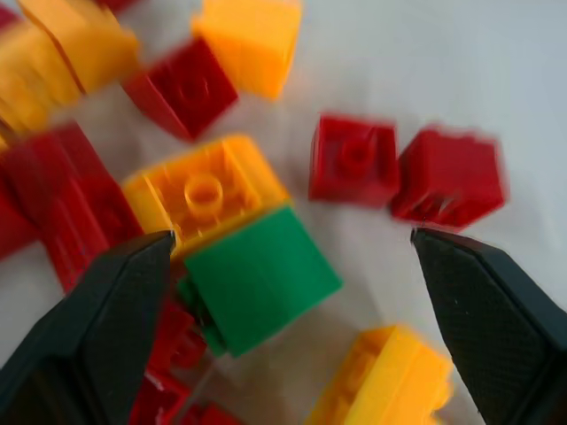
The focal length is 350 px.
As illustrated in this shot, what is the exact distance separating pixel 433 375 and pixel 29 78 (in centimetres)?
16.6

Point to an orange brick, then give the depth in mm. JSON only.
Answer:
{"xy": [205, 194], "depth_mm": 121}

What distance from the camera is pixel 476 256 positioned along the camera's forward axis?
0.075 meters

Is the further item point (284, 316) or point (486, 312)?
point (284, 316)

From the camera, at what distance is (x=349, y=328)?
12.3 cm

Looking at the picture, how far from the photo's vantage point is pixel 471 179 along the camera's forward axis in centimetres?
12.4

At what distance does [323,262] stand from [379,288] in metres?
0.035

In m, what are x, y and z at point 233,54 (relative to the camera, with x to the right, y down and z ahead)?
(-0.018, -0.065, 0.143)

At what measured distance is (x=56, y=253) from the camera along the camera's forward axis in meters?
0.110

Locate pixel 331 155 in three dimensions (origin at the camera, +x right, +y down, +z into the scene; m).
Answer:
(0.021, -0.022, 0.135)

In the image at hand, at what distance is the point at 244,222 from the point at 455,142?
0.273 feet

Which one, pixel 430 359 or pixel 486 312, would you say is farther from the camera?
pixel 430 359

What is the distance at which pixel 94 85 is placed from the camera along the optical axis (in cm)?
14.6

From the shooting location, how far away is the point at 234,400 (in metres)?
0.112

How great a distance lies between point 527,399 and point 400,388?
0.038 meters

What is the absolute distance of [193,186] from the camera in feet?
0.394

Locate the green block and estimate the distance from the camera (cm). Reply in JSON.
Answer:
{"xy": [259, 277], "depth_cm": 10.5}

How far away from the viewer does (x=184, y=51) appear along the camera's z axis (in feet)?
0.444

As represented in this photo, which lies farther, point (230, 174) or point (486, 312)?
point (230, 174)
